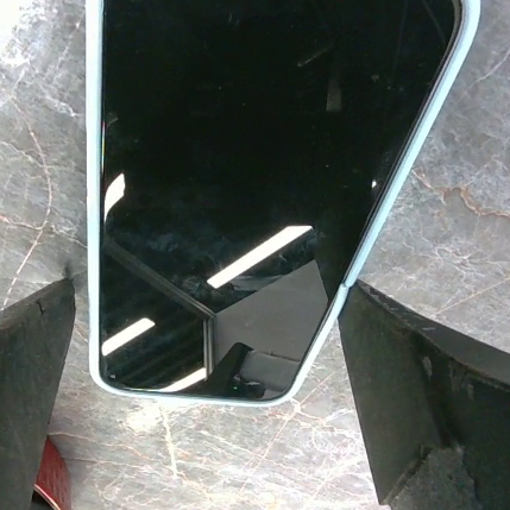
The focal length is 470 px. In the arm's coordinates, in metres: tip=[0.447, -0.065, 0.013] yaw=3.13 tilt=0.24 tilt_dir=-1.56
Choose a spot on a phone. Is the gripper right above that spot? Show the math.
Phone: pixel (262, 161)
Going straight down, the gripper lands at: (203, 291)
Error right in the image ~ 0.014 m
Error up in the image ~ 0.050 m
Image right, in the arm's axes = (cos(yaw), sin(yaw)) = (cos(3.13), sin(3.13)) = (-1.000, 0.012)
Image up, in the arm's axes = (-sin(yaw), cos(yaw)) = (-0.012, -1.000)
Move = error right * image right + error up * image up = 0.014 * (-1.000, 0.012) + 0.050 * (-0.012, -1.000) = (-0.015, -0.050) m
New position = tip + move = (0.447, -0.065) + (-0.015, -0.050) = (0.432, -0.115) m
Distance to move = sqrt((-0.015)**2 + (-0.050)**2) = 0.052 m
Lined up (within 0.02 m)? 0.052 >= 0.02, so no
